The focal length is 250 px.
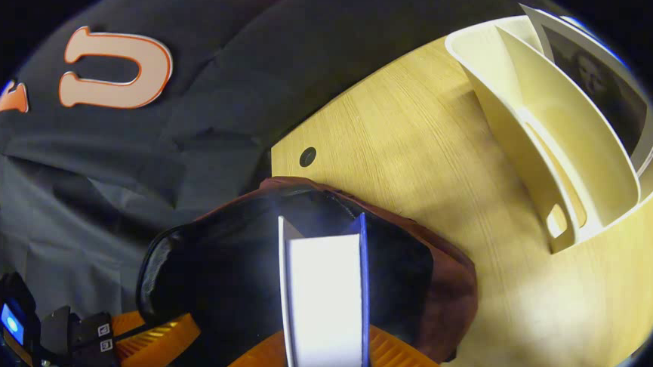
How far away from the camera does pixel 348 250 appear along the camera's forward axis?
0.319ft

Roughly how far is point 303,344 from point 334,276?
0.038 metres

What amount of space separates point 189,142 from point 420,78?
51.4cm

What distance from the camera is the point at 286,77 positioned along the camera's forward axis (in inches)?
18.55

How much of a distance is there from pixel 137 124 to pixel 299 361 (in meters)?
0.595

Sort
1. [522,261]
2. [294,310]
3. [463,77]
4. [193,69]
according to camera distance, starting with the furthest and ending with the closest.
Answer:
[193,69] → [463,77] → [522,261] → [294,310]

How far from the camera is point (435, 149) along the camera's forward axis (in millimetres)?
283

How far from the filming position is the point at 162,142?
488 mm

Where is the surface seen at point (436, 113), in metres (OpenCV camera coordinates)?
(0.148, -0.113, 0.298)

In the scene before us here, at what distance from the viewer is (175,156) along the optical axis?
0.517m

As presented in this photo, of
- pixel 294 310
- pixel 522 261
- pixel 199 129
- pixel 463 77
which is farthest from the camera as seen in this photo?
pixel 199 129

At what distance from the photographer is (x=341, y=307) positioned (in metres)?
0.088

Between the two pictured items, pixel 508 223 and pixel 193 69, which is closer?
pixel 508 223

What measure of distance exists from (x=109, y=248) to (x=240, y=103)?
1.964ft

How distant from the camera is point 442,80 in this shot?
0.302m

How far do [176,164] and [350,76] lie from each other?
471 millimetres

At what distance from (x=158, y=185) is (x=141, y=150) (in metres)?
0.116

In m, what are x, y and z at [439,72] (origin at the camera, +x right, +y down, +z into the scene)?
(0.169, -0.199, 0.307)

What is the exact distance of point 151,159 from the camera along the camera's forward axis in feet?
1.601

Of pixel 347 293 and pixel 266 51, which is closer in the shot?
pixel 347 293

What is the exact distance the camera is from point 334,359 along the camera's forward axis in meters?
0.077

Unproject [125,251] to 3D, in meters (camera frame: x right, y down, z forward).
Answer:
(-0.603, 0.195, 0.518)

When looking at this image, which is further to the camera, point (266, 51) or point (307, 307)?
point (266, 51)
